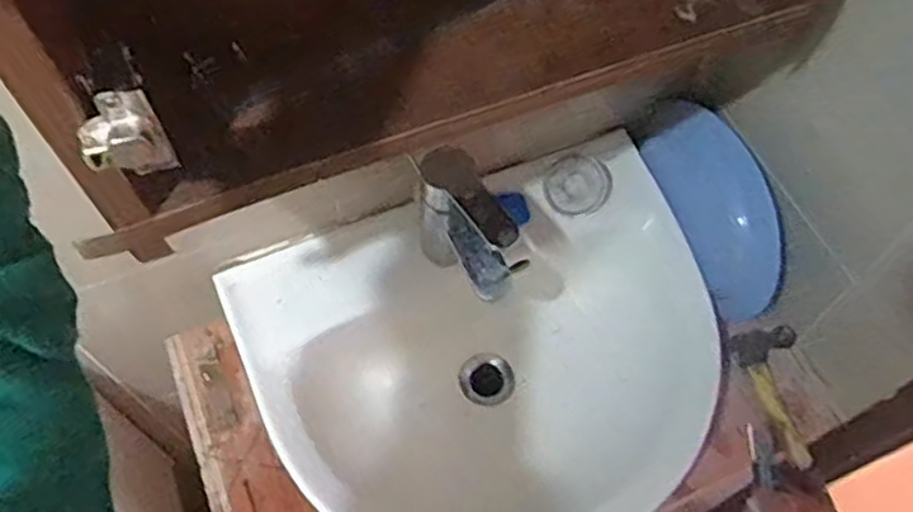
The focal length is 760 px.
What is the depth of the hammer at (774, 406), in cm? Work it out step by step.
Edge pixels: (781, 324), (801, 469)
Actual span across the view ≈ 14.9 cm
Span in pixels = √((801 - 781)² + (469 - 324)²) = 146 px
Distance from the camera = focal length · actual span / span in pixels = 760 · 14.9 / 146 = 77.6 cm
